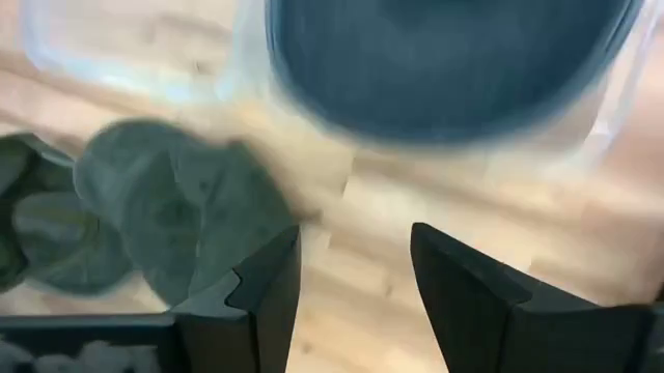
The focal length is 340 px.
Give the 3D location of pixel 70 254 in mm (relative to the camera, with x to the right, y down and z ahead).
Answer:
(-342, 88, 436)

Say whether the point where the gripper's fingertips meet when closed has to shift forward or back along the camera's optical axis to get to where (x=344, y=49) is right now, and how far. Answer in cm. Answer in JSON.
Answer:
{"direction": "forward", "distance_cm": 7.0}

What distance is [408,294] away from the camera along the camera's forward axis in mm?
334

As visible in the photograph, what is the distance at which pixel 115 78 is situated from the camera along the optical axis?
409mm

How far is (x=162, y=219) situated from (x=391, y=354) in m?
0.277

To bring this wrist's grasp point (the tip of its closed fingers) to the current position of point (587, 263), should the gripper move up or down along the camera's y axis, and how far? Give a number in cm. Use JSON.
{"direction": "down", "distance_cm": 4.7}

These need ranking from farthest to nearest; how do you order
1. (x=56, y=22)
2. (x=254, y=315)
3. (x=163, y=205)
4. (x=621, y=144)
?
(x=56, y=22), (x=163, y=205), (x=621, y=144), (x=254, y=315)

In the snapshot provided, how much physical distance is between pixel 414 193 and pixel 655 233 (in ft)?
0.634

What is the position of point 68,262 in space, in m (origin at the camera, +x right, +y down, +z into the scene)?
(-0.339, 0.097, 0.431)

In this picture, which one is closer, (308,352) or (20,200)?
(308,352)

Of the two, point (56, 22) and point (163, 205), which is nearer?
point (163, 205)

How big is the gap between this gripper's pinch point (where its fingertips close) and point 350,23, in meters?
0.130

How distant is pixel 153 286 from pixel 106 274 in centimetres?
12.8

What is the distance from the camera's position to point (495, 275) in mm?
71

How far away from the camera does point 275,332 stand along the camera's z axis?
0.070 m

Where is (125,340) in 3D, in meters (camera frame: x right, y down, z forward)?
(-0.021, 0.015, 0.033)

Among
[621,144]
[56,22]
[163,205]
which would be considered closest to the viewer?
[621,144]

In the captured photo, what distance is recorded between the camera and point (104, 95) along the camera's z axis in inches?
16.41

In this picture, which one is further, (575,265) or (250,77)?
(250,77)

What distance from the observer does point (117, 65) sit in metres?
0.406

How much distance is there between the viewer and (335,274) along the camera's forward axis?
35.3 cm

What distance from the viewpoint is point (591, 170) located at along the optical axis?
0.279 m

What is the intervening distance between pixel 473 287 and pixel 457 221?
258 mm

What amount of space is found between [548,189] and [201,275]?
31.9 centimetres

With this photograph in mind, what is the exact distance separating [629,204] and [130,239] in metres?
0.463

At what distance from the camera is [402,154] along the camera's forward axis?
0.322 m

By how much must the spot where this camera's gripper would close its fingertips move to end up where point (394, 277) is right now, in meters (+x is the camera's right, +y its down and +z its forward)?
(0.054, 0.071, 0.227)
